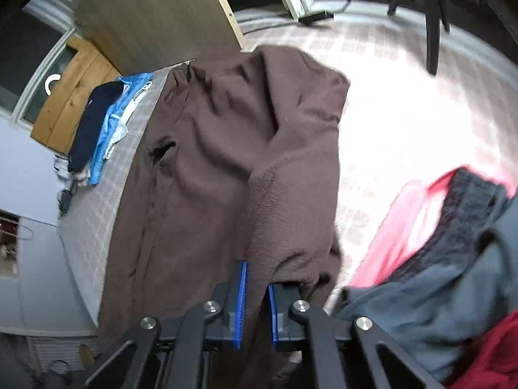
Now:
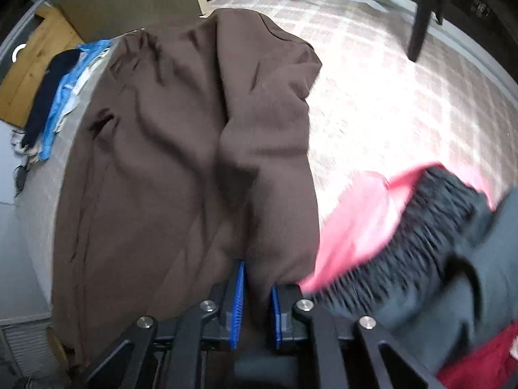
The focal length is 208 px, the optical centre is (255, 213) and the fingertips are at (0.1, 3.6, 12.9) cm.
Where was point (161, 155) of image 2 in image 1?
[225, 176]
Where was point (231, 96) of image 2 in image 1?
[284, 122]
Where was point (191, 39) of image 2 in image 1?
[240, 73]
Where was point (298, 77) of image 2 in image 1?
[332, 102]
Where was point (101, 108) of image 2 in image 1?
[161, 136]
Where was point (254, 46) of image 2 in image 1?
[296, 77]
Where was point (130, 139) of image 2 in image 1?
[192, 163]
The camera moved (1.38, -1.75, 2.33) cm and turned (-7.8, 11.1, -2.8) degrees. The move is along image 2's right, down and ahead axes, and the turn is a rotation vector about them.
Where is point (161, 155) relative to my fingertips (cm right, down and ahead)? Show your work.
In image 1: (225, 176)
Lens distortion: too large to triangulate
Depth ≈ 16.4 cm
Right of the camera ≈ -8.3 cm
Down from the camera ≈ -5.1 cm
From the fingertips = (right, down, depth) − fingertips = (-8.3, -5.1, 16.4) − (0.1, 3.6, 12.9) = (-8.4, -8.7, 3.5) cm
Is that point where the fingertips would close? no
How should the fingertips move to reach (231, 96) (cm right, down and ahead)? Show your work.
In image 1: (284, 122)
Lens distortion: too large to triangulate
Depth ≈ 14.3 cm
Right of the camera ≈ -1.9 cm
Down from the camera ≈ -9.1 cm
From the fingertips = (right, down, depth) − fingertips = (-1.9, -9.1, 14.3) − (0.1, 3.6, 12.9) = (-2.0, -12.7, 1.4) cm
Is that point where the fingertips would close? no
